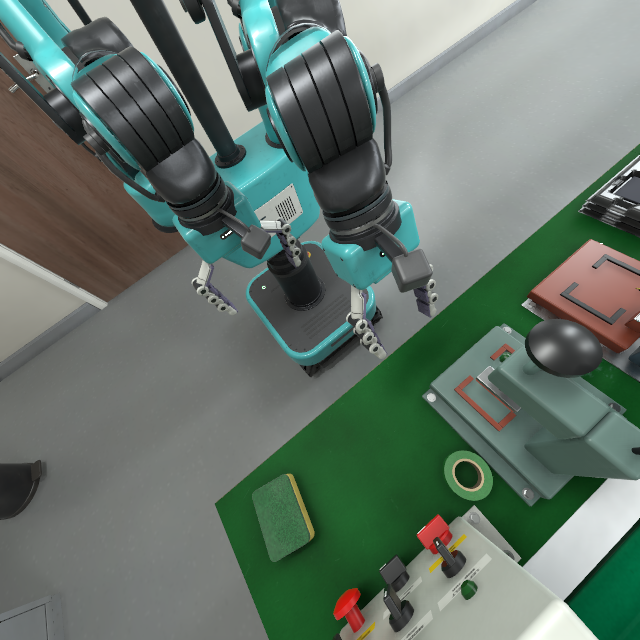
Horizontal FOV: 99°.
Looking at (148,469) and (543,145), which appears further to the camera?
(543,145)

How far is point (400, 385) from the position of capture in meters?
0.483

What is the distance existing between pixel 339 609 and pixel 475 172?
2.052 metres

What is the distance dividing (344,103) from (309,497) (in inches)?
19.70

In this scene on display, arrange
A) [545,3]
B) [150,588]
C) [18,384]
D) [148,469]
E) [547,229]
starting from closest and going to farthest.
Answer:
[547,229] → [150,588] → [148,469] → [18,384] → [545,3]

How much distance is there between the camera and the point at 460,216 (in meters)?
1.541

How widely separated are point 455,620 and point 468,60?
3299mm

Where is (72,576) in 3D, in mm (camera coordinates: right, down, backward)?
(-1063, 1101, -1168)

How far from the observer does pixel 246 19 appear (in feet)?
0.705

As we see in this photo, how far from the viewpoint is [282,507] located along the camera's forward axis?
412mm

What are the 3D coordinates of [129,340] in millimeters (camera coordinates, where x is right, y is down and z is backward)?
(-1199, 129, -1713)

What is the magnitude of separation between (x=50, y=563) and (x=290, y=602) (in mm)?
1583

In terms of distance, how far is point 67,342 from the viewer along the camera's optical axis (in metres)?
1.839

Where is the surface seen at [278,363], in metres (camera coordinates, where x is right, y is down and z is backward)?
(-0.213, 0.223, -1.394)

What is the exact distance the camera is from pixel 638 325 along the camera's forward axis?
1.330 feet

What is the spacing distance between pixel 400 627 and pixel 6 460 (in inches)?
89.96

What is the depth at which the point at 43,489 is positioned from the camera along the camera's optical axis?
1387mm

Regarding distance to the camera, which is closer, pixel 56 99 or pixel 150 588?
pixel 56 99

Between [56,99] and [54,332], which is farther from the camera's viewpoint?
[54,332]

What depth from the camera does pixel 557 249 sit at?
0.528 metres

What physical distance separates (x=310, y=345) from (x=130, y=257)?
1493 mm

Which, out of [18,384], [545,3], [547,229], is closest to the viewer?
[547,229]

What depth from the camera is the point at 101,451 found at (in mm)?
1406
